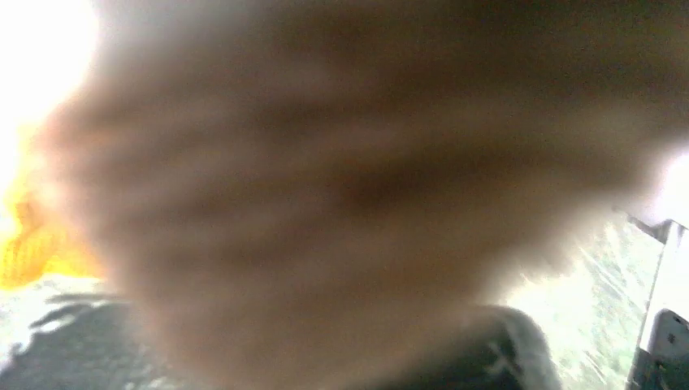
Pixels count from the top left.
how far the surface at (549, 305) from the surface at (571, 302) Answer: 1.4 inches.
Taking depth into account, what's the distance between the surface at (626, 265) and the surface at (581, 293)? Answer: 4.3 inches.
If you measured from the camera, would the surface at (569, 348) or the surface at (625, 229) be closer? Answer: The surface at (569, 348).
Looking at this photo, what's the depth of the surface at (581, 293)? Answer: 18.9 inches.
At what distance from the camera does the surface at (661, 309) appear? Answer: 19.3 inches.
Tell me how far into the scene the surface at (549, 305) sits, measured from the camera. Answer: 18.2 inches.
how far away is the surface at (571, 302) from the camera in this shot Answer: 18.5 inches.
